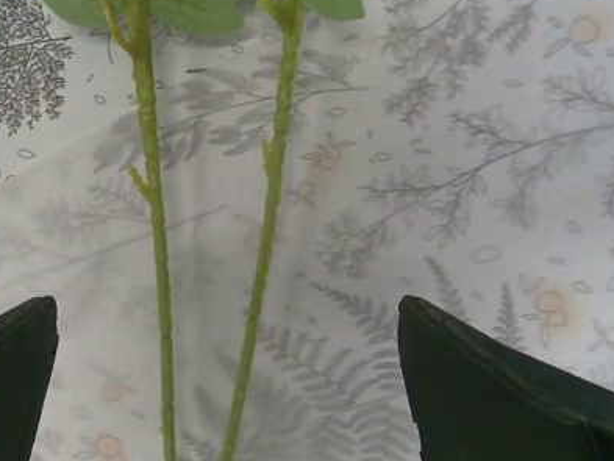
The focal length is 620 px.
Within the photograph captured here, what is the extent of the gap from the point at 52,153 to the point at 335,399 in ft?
0.49

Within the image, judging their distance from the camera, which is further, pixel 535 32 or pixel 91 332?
pixel 91 332

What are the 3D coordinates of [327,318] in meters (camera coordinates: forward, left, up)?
(0.235, -0.007, -0.033)

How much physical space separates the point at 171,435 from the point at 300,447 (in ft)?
0.17

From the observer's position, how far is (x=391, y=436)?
0.773ft

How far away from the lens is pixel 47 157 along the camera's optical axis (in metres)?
0.24

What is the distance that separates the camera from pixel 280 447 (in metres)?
0.24

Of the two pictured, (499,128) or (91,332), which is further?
(91,332)

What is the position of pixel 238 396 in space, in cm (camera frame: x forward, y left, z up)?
(23.9, 2.7, -6.5)

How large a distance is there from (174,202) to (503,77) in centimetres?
12.8

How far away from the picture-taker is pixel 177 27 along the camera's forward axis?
0.719 feet

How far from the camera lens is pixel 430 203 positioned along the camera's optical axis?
0.23 m

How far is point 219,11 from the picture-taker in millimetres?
215

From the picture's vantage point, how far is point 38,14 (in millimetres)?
239

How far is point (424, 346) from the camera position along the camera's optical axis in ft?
0.44

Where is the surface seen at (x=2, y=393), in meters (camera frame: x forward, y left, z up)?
(0.108, 0.057, -0.030)

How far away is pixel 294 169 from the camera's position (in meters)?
0.23

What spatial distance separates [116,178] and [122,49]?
0.168ft

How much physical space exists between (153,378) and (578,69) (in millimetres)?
194

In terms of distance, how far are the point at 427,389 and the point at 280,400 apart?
0.12 metres
